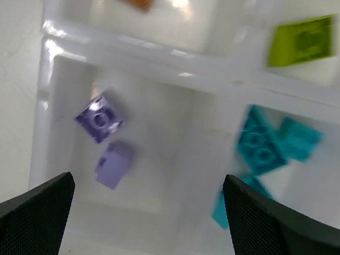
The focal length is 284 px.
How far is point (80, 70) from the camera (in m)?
0.214
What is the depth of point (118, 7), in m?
0.229
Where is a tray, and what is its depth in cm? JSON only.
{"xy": [167, 66], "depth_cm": 17.5}
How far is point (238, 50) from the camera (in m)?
0.170
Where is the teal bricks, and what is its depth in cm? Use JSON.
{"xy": [263, 148], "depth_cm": 24.0}
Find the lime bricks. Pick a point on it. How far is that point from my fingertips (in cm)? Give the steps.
Where the fingertips would meet: pixel (147, 179), depth: about 14.9 cm
Lime bricks: pixel (302, 40), depth: about 22.3 cm
Ahead = object depth - fingertip depth = 22.3 - 14.9 = 7.4 cm
Right of the fingertips: about 12.0 cm
Down from the fingertips: about -10.1 cm
Straight-line distance = sqrt(ahead^2 + right^2 + down^2) = sqrt(7.4^2 + 12.0^2 + (-10.1)^2) = 17.3 cm
